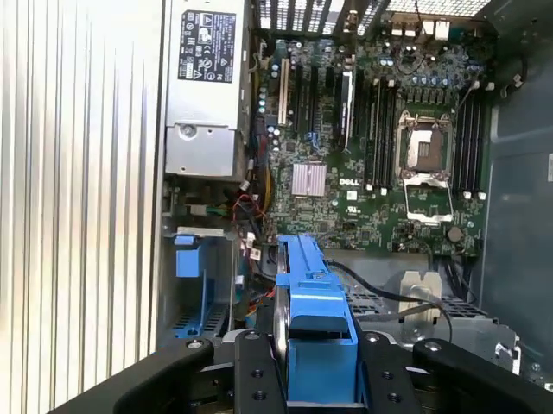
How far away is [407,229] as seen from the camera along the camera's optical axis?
466 millimetres

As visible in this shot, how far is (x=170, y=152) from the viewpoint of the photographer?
313 mm

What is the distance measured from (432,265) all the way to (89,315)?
500mm

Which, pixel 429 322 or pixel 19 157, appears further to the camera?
pixel 19 157

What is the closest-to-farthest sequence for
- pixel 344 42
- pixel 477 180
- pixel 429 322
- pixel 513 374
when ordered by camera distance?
pixel 513 374
pixel 429 322
pixel 344 42
pixel 477 180

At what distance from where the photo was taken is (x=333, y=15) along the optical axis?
0.400 meters

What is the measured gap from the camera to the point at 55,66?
1.542ft

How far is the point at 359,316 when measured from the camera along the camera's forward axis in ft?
1.248

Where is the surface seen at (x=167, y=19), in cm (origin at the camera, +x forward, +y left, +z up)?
(30.6, 10.1, 17.3)

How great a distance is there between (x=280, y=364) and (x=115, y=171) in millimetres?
456

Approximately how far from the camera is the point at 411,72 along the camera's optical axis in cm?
45.3

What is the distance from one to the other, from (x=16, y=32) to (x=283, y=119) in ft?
1.295

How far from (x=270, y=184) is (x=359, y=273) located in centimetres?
18.8

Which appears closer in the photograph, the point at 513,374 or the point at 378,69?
the point at 513,374

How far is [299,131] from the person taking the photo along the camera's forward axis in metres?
0.458

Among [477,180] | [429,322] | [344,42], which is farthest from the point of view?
[477,180]

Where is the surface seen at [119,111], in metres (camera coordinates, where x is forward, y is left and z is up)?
(0.475, 0.224, 0.138)

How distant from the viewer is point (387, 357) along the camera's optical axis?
0.301 ft

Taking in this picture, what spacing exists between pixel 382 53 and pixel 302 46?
0.108 meters

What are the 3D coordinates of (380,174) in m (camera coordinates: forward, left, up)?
(0.459, -0.139, 0.047)

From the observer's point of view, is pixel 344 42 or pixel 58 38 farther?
pixel 58 38

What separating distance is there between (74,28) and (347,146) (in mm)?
415

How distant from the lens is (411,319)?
388 millimetres
